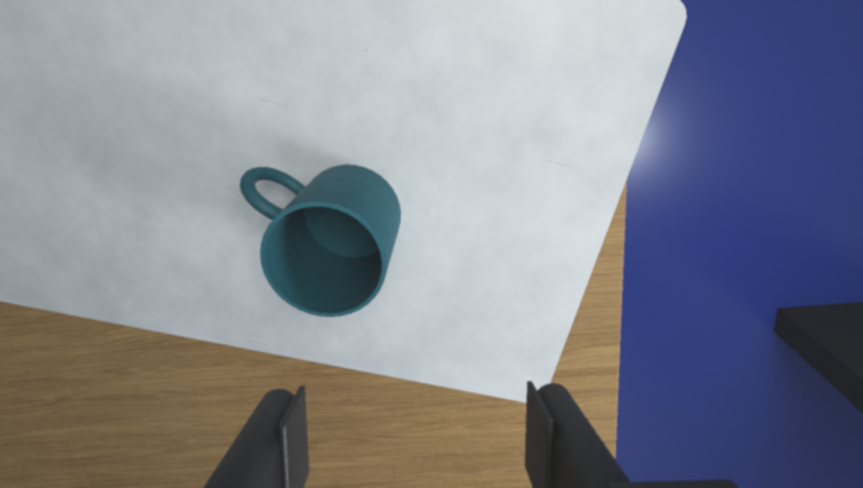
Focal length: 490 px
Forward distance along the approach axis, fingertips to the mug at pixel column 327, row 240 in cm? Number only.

30.7

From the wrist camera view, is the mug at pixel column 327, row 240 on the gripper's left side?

yep

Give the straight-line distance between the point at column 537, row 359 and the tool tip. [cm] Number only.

36.5

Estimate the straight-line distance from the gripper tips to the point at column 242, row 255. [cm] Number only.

35.5

